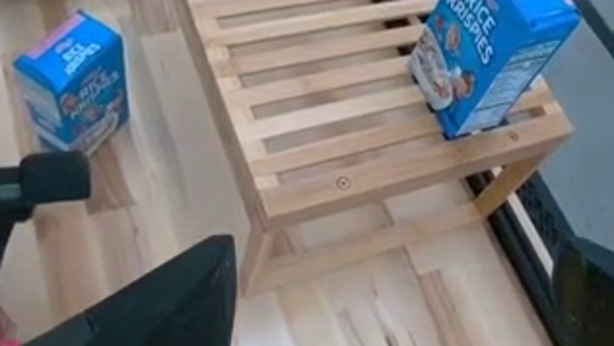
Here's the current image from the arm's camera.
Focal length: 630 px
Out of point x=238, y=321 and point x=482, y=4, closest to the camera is point x=482, y=4.
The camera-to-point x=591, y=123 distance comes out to 178.2 centimetres.
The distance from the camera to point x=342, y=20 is 48.8 centimetres.
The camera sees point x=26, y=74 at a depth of 47.7 centimetres.
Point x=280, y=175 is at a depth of 42.4 centimetres.
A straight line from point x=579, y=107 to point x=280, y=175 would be 162.1 centimetres long.
